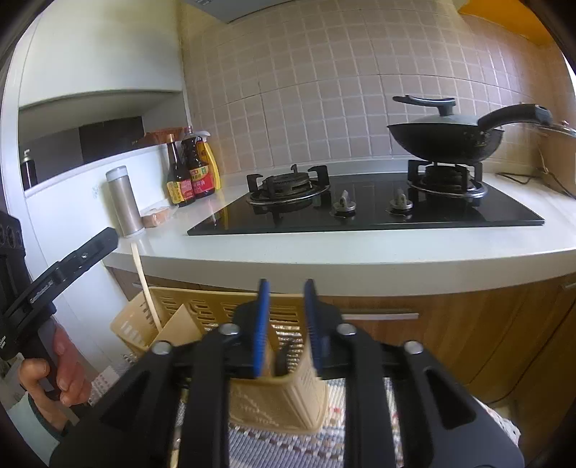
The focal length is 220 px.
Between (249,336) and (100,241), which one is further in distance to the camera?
(100,241)

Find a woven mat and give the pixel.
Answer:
[273, 442]

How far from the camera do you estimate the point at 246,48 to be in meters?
0.646

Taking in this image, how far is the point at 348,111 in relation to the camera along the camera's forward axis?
0.672 m

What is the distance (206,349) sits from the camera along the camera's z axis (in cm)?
6.5

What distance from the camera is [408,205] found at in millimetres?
320

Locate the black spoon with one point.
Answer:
(283, 360)

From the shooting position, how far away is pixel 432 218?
29.7cm

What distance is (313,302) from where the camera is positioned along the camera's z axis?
0.098 meters

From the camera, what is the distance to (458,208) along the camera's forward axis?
312 mm

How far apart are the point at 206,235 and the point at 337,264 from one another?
0.271m

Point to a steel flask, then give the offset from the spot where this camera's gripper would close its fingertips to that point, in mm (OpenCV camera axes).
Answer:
[124, 198], offset (-451, -136, 358)

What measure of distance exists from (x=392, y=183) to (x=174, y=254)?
1.732ft

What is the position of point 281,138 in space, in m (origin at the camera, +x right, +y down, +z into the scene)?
(-0.021, -0.365, 0.790)

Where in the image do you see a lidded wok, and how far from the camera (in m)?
(446, 140), 0.315 m

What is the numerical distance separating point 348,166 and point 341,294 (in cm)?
58.7

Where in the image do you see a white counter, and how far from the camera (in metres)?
[360, 248], 0.271 metres

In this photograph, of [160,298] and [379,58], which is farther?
[379,58]

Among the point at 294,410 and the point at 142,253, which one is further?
the point at 142,253

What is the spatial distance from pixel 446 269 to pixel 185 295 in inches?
11.25

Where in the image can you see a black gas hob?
(360,205)

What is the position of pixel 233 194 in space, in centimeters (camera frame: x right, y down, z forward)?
(-18.4, -14.0, 74.7)

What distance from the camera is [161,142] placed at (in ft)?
2.403
